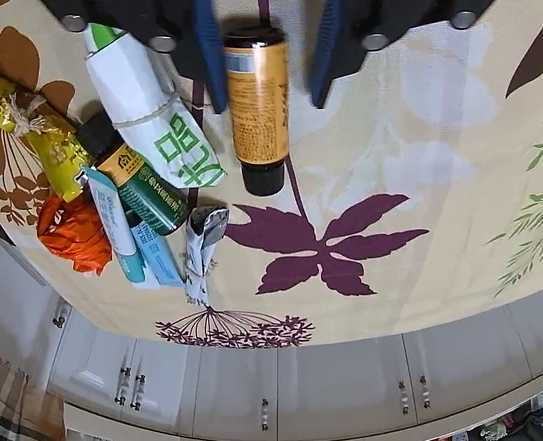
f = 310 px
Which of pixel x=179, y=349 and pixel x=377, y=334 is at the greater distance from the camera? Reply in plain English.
pixel x=179, y=349
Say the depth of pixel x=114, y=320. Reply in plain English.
I'd estimate 30.1 centimetres.
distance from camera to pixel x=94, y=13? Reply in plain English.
Pixel x=94, y=13 sits about 5.5 centimetres away.
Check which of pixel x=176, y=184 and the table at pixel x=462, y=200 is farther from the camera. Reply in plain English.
That's the table at pixel x=462, y=200.
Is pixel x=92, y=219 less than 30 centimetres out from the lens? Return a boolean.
True
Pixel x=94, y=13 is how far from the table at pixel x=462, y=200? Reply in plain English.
Estimated: 20.6 centimetres.
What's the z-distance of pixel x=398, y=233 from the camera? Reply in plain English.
18.7 centimetres or so.
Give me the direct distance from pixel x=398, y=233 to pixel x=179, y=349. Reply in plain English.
They're about 105.7 centimetres apart.
